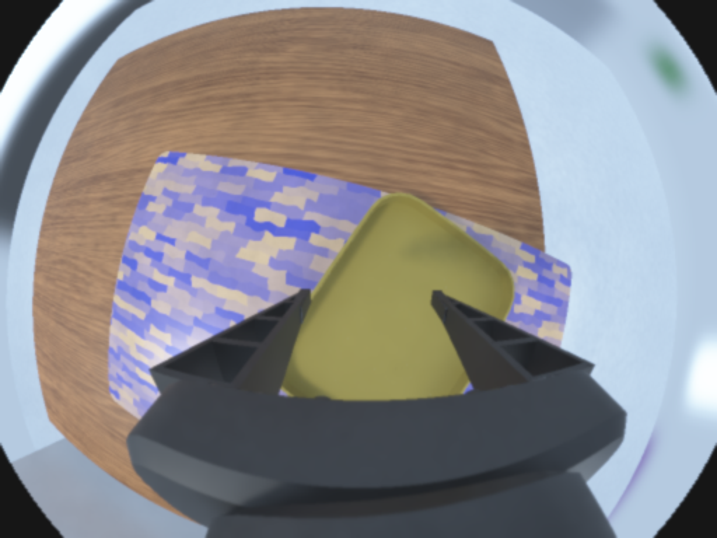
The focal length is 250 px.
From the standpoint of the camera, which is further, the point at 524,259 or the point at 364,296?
the point at 524,259

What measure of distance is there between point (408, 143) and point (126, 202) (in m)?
0.43

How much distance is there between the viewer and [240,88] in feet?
0.94

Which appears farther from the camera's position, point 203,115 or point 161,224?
point 203,115

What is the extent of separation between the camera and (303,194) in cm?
27.4

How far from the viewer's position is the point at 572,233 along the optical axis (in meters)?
1.14

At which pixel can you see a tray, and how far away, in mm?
(390,308), 265 mm

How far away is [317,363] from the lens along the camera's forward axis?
25.3cm

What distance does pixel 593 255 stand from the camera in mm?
1145

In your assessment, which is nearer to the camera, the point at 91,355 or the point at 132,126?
the point at 91,355

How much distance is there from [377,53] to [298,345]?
0.46 meters

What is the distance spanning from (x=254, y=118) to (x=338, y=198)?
0.587ft

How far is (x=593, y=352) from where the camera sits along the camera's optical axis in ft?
3.54

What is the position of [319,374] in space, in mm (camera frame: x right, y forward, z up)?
(-42, 252, -116)

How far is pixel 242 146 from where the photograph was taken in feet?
0.91

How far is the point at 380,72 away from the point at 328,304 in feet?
1.18

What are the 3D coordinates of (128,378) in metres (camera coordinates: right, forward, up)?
(-0.344, 0.229, -0.164)

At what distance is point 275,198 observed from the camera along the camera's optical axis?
0.27 meters
